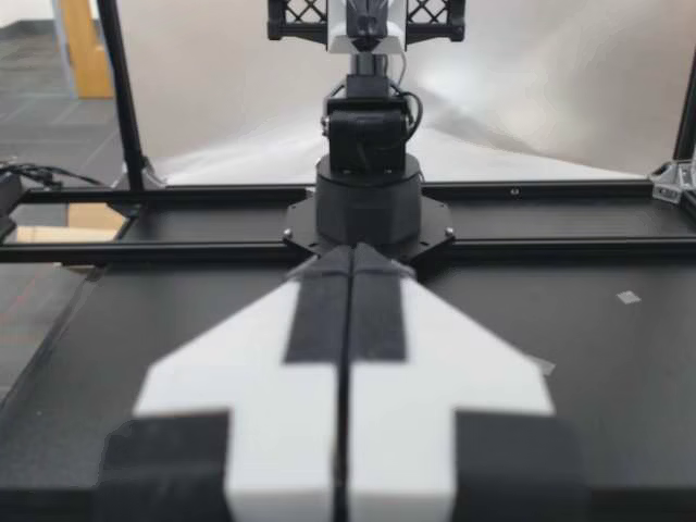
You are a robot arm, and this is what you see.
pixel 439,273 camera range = 781 millimetres
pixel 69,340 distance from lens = 686 millimetres
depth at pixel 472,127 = 1137 millimetres
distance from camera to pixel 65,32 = 3655 millimetres
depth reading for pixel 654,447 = 530 millimetres
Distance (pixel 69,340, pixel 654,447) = 537 millimetres
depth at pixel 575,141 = 1119 millimetres
